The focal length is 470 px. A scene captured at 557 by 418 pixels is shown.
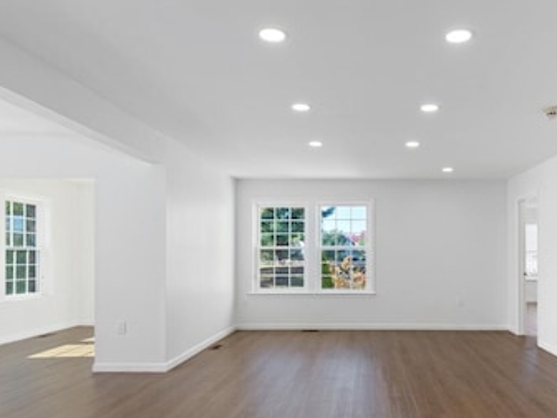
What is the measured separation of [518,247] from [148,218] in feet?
17.4

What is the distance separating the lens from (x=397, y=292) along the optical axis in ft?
24.8

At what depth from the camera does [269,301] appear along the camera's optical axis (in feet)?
26.0

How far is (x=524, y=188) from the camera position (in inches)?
257

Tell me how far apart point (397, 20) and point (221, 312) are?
219 inches

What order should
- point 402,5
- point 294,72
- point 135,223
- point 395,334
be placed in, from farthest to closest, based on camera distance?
point 395,334 → point 135,223 → point 294,72 → point 402,5

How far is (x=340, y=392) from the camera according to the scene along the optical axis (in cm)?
413

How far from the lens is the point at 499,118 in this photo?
4076 millimetres

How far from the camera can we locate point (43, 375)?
531cm

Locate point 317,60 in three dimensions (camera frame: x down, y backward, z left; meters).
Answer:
(-0.93, -3.10, -0.27)

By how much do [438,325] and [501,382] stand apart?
10.4 feet

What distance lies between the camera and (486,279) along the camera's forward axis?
7236 mm

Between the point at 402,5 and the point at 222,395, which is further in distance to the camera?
the point at 222,395

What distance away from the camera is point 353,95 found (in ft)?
12.1

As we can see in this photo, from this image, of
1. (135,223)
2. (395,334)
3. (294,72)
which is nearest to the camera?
(294,72)

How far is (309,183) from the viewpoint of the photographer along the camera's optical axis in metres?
7.99

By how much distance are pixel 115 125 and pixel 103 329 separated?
233 centimetres

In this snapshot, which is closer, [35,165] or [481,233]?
[35,165]

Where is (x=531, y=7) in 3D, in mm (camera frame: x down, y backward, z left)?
(-1005, -2268, -1269)

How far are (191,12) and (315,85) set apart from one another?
1.15m

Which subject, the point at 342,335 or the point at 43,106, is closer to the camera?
the point at 43,106

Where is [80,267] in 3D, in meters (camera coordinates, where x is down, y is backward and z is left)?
(1.09, -8.97, 3.37)

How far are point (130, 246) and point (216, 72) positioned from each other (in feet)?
8.70
